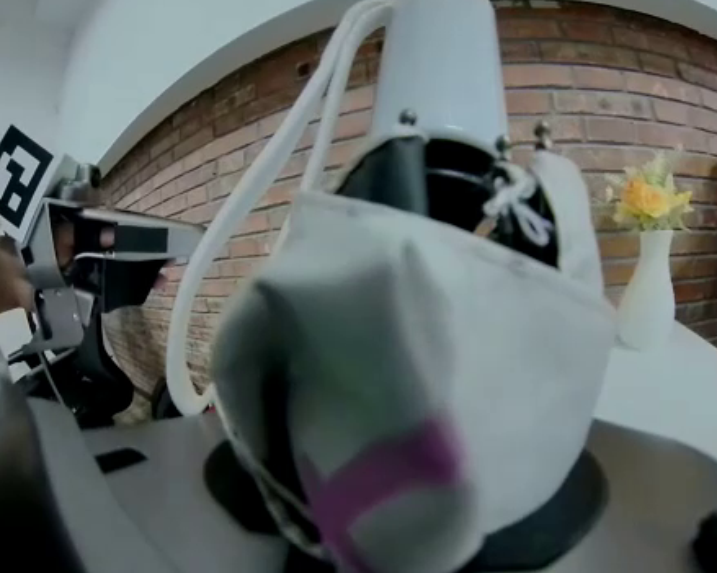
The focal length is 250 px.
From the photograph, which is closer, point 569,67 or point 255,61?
point 569,67

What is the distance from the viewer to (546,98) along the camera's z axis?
12.17 inches

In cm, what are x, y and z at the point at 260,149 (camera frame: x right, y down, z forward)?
(-26.2, -34.5, 57.5)

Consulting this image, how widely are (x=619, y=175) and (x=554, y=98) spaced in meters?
0.203

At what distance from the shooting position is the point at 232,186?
64.3 cm

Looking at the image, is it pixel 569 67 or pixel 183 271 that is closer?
pixel 569 67

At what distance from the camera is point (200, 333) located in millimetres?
905

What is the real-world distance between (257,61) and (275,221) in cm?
44.9

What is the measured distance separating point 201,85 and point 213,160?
218 mm

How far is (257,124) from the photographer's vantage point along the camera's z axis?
1.838 feet

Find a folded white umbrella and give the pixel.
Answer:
[417, 358]

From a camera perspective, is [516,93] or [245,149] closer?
[516,93]

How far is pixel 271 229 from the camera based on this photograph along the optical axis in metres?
0.627

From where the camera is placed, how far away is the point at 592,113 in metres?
0.278

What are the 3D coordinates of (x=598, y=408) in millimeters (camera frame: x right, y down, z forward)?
(293, 164, 207)

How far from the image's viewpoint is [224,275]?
29.46 inches

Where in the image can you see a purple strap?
(382,480)

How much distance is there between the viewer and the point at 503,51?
30.8 cm

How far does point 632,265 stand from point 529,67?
1.520 ft
